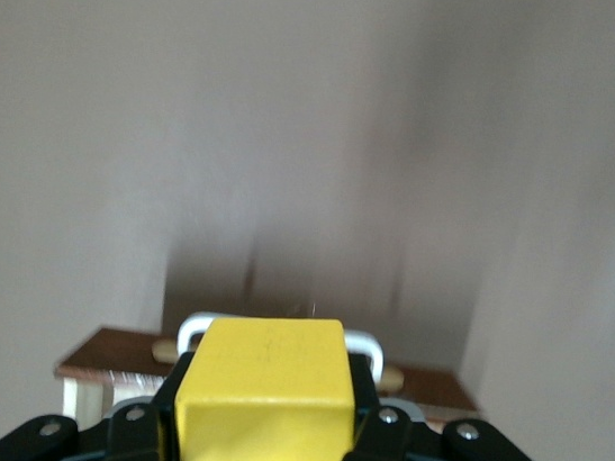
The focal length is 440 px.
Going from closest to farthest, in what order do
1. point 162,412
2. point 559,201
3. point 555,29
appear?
point 162,412 < point 555,29 < point 559,201

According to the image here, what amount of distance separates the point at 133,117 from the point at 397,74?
0.945 feet

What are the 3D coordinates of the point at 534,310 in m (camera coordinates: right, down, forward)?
(0.267, 0.094, 0.513)

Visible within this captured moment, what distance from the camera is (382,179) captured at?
0.481 meters

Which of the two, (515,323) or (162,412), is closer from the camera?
(162,412)

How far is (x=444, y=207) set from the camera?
1.599ft

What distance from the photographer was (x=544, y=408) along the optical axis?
21.19 inches

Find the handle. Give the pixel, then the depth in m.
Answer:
(364, 342), 0.347 m

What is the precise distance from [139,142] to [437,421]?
0.395 metres

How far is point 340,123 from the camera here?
18.44 inches

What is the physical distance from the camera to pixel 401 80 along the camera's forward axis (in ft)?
1.509

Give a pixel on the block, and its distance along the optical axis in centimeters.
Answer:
(263, 405), 12.3 centimeters

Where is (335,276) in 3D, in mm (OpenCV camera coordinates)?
(32, 52, 503)

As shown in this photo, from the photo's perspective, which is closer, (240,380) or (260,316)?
(240,380)

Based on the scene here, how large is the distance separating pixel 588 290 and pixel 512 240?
0.113 meters

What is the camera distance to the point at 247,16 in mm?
446

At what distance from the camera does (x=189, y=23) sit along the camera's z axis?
447 mm

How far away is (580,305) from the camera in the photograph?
512 millimetres

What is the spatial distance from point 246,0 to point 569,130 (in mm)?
374
